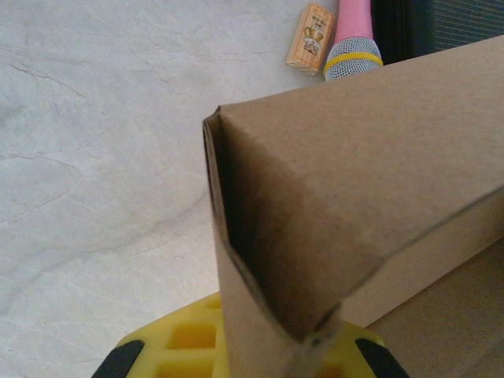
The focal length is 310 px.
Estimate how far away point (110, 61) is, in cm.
24.0
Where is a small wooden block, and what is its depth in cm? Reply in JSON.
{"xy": [316, 25], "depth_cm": 28.7}
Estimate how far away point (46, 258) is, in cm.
22.6
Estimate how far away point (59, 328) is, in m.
0.23
